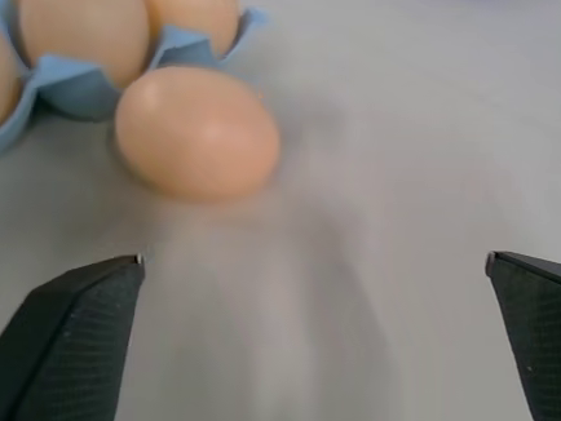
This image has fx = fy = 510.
Q: Depth check: is the spot at (317, 318) in front of the spot at (10, 21) from the camera's point of view?
A: Yes.
Q: What is the depth value of the spot at (162, 176)? (Unit: cm) Digits only.
A: 16.1
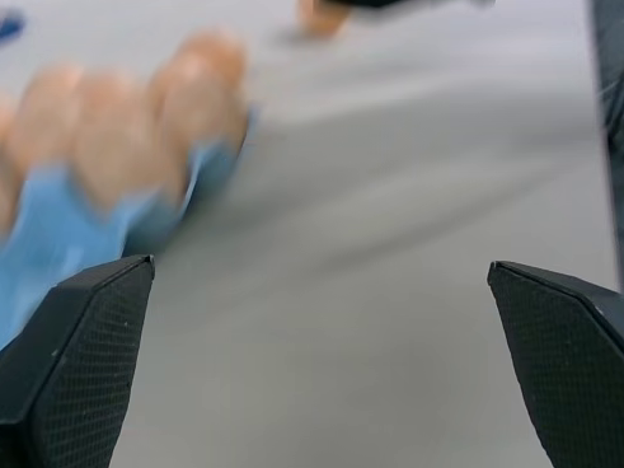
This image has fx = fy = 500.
Q: Depth check: is the spot at (229, 179) in front of the spot at (83, 361) from the camera's point of view?
A: No.
Q: What is the depth value of the spot at (48, 122)? (Unit: cm) Digits only.
A: 20.6
